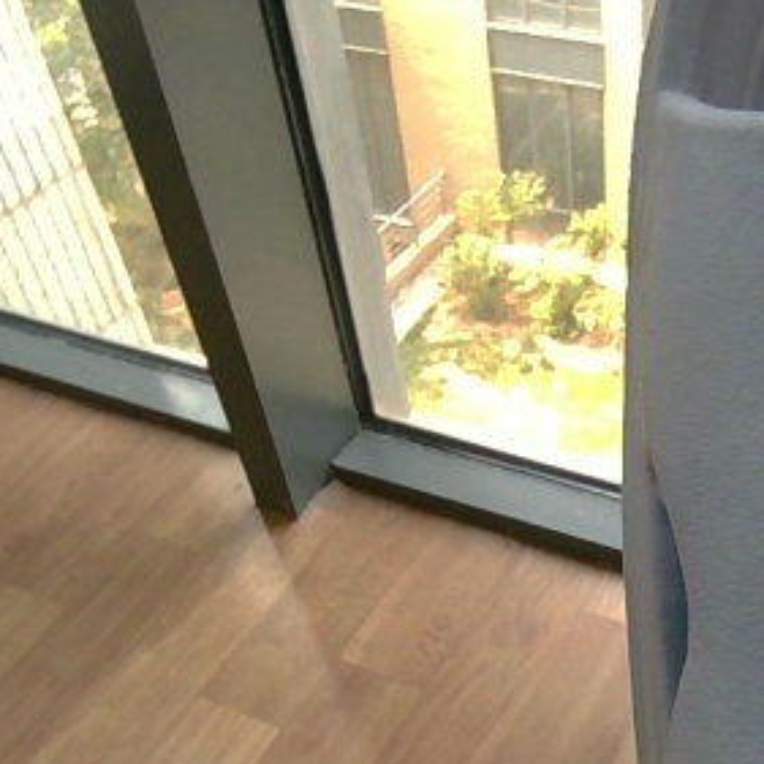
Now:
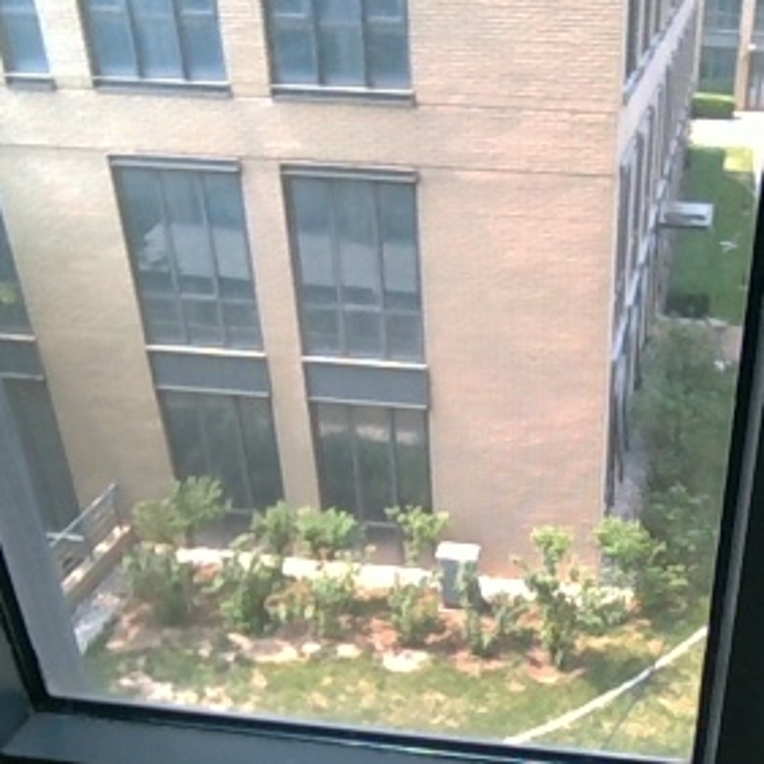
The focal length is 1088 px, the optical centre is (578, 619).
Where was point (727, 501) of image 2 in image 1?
out of view
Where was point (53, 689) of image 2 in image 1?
[378, 409]
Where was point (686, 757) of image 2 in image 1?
out of view
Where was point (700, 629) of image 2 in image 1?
out of view
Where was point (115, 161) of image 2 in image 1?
out of view
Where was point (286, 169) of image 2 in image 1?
out of view
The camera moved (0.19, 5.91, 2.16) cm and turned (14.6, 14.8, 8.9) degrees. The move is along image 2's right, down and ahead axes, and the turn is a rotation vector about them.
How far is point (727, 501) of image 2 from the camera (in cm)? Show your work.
Same point in image 1: out of view, so can't triangulate
Estimated depth ≈ 90.4 cm
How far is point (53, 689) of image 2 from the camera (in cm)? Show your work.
Same point in image 1: (378, 409)
Lens distortion: small
With the camera's turn undone = (378, 409) rotated by (-14.6, -14.8, -8.9) degrees = (59, 742)
Shift in y = 742 - 689 = 53 px
Pixels from centre = 742 - 619 = 123 px
Depth = (focal length · move down - pixels from centre · move ahead) / shift = (1088 · 5.91 - 123 · 2.16) / 53 = (6430.08 - 265.68) / 53 = 6164.4 / 53 = 116.3 cm
